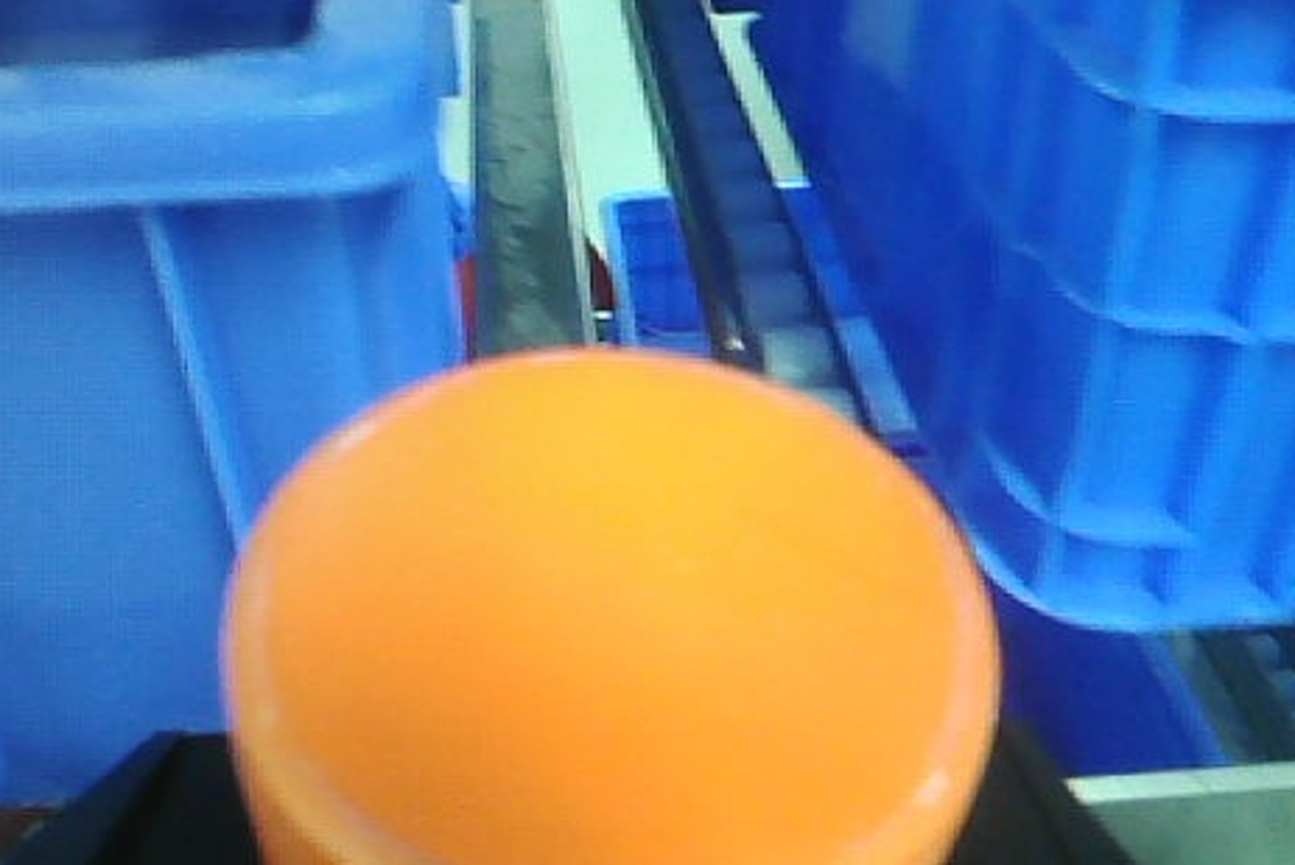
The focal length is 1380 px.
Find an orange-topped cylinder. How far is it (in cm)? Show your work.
Location: (613, 653)
Opposite edges: (239, 753), (985, 753)
Size in the image = 985 − 239 = 746 px
True size ≈ 4.1 cm
Distance from the camera = focal length × true size ÷ size in the image = 1380 × 4.1 ÷ 746 = 7.6 cm
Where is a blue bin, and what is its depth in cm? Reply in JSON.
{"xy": [34, 314], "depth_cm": 22.5}
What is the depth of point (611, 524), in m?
0.083
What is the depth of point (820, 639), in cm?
7.8
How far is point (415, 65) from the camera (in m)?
0.209
